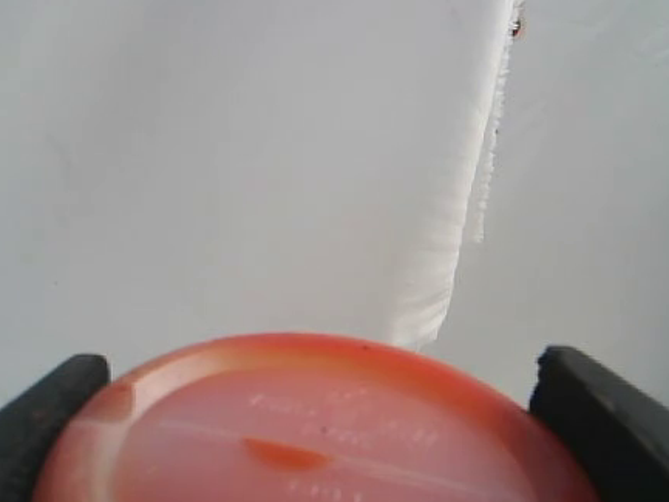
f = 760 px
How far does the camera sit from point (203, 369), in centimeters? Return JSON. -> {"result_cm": 10.2}
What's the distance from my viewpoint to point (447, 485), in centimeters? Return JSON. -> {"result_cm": 9.0}
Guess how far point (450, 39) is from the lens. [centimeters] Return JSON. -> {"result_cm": 40.1}
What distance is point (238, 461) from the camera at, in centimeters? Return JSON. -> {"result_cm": 8.8}
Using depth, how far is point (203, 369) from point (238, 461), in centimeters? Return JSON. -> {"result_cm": 1.8}
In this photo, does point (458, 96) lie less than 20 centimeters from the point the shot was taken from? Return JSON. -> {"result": false}
